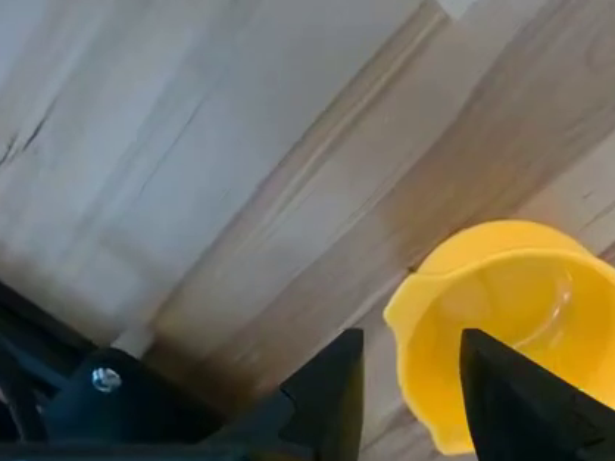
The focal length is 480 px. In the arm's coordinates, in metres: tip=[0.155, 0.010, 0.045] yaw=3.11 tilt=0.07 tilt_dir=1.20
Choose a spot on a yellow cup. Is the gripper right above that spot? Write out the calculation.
Yellow cup: pixel (511, 280)
Going straight down, the gripper lands at: (414, 304)
Offset right in the image ≈ 0.034 m
Offset up in the image ≈ -0.008 m (measured parallel to the ground, though from here the point appears above the landing spot)
Image right, in the arm's axes = (cos(yaw), sin(yaw)) = (cos(3.11), sin(3.11)) = (-1.000, 0.032)
Image up, in the arm's axes = (-sin(yaw), cos(yaw)) = (-0.032, -1.000)
Move = offset right * image right + offset up * image up = 0.034 * (-1.000, 0.032) + (-0.008) * (-0.032, -1.000) = (-0.034, 0.009) m
Target = tip + move = (0.155, 0.010) + (-0.034, 0.009) = (0.121, 0.019) m
Distance to move = sqrt((-0.034)^2 + 0.009^2) = 0.035 m
Lined up (within 0.02 m)? 0.035 >= 0.02, so no
